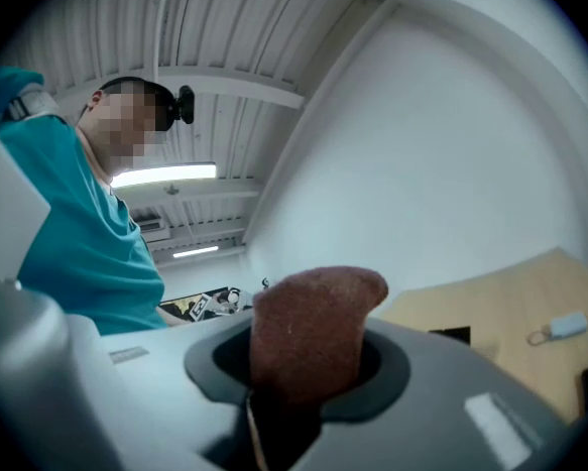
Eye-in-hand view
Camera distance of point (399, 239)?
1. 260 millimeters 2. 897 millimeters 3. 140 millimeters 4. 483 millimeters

2. 897 millimeters

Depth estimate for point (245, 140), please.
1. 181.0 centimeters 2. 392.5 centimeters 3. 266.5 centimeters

1. 181.0 centimeters

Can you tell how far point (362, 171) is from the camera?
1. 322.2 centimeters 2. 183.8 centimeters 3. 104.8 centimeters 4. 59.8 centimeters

3. 104.8 centimeters

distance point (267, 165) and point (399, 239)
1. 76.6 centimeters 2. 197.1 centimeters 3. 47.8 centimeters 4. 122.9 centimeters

2. 197.1 centimeters

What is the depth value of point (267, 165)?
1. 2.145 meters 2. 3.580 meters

1. 2.145 meters

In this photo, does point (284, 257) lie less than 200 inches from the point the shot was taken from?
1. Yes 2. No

1. Yes

